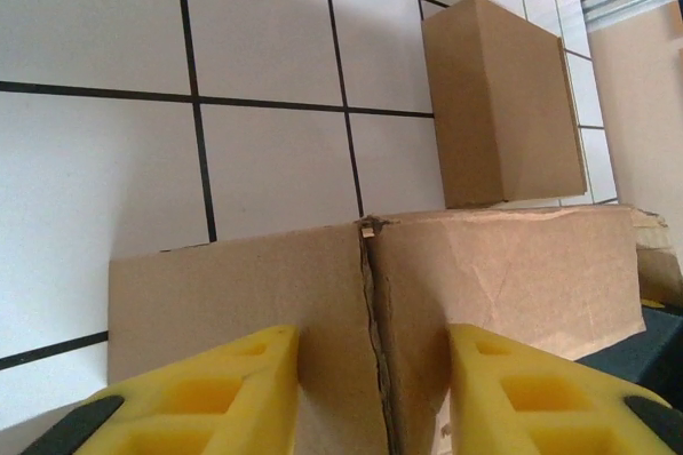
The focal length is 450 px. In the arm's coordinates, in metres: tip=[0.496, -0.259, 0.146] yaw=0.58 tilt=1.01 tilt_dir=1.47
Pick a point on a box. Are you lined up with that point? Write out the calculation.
Box: at (508, 143)
Going straight down, the gripper lands at: (367, 347)
Offset right in the image ≈ 0.221 m
Offset up in the image ≈ 0.120 m
Image right, in the arm's axes = (cos(yaw), sin(yaw)) = (cos(0.58), sin(0.58)) = (0.836, 0.548)
Image up, in the arm's axes = (-sin(yaw), cos(yaw)) = (-0.548, 0.836)
Move = offset right × image right + offset up × image up = 0.221 × (0.836, 0.548) + 0.120 × (-0.548, 0.836) = (0.119, 0.221) m
New position = tip + move = (0.496, -0.259) + (0.119, 0.221) = (0.615, -0.038) m
Distance to move = √(0.119² + 0.221²) = 0.251 m
Lined up (within 0.02 m)? 0.251 ≥ 0.02, so no
